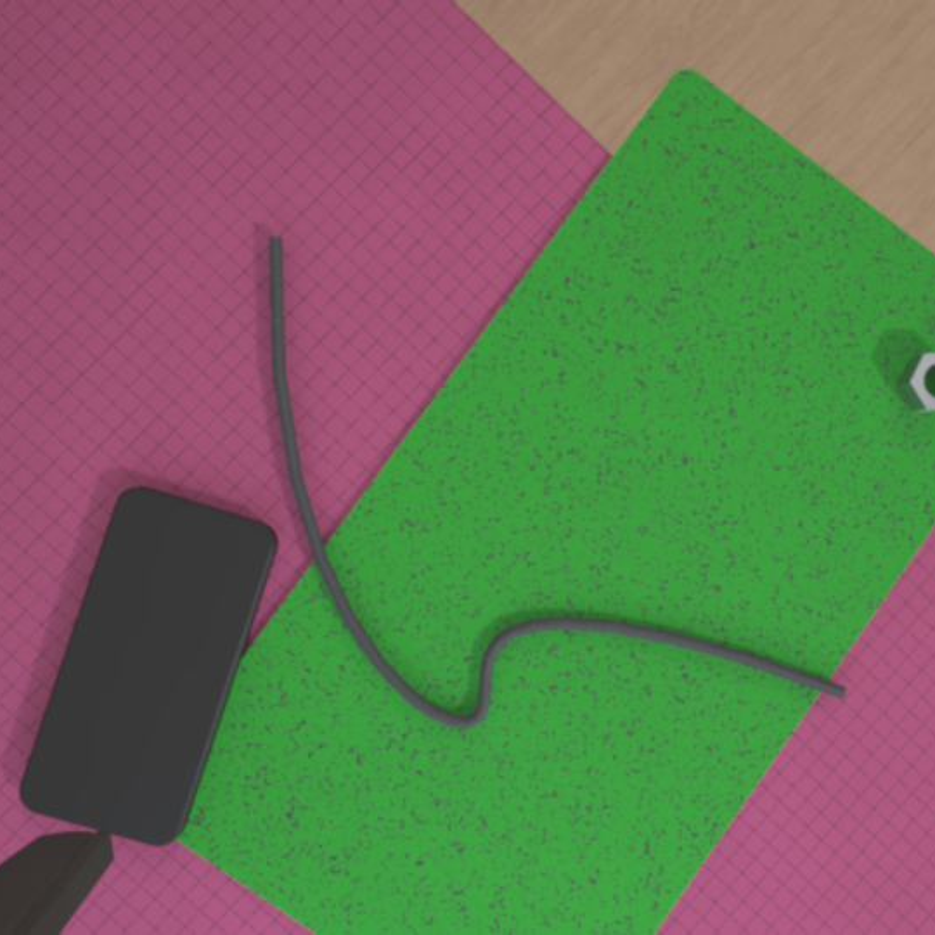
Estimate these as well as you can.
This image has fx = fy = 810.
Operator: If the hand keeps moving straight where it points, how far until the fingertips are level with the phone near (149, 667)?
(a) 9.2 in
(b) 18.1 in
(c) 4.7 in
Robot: a
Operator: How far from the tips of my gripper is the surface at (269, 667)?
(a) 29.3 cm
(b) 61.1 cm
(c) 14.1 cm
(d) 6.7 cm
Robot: a
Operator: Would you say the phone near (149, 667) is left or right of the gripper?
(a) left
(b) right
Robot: a
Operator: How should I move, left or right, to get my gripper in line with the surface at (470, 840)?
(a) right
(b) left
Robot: b
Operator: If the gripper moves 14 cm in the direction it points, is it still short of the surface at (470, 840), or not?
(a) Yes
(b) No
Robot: a
